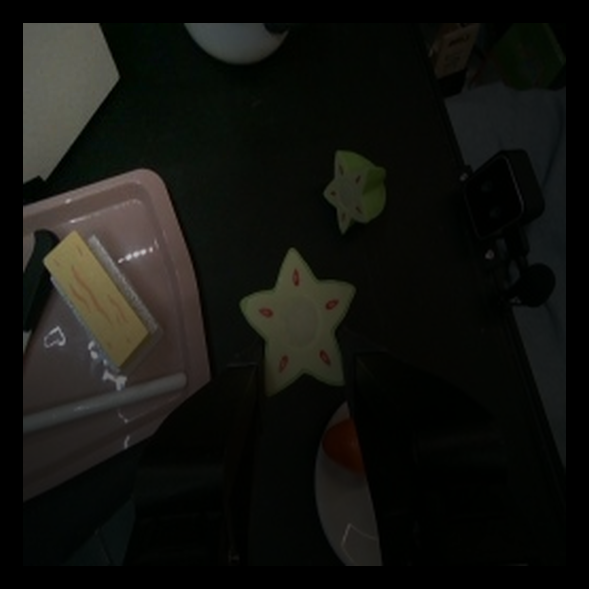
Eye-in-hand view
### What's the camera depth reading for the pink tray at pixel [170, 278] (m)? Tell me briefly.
About 0.256m.

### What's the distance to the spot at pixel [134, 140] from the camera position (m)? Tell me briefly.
Close to 0.277m.

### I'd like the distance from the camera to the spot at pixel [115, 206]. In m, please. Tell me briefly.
0.261m from the camera.

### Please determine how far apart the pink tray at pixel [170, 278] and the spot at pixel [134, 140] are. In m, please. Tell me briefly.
0.099m or so.

